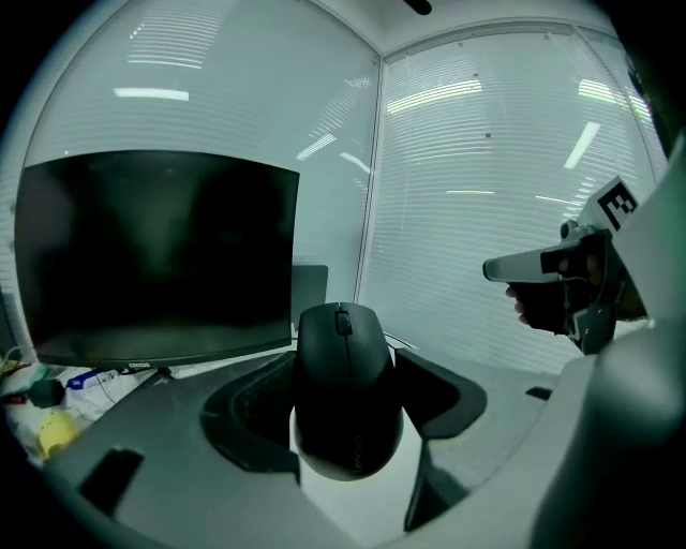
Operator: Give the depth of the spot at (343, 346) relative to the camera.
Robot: Looks like 10 cm.
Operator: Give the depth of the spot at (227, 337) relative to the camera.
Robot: Looks like 25 cm.
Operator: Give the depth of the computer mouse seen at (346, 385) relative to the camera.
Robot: Looks like 9 cm.
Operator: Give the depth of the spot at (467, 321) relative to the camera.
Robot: Looks like 47 cm.
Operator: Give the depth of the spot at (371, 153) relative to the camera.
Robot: Looks like 67 cm.
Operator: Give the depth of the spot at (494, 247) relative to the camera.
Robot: Looks like 41 cm.
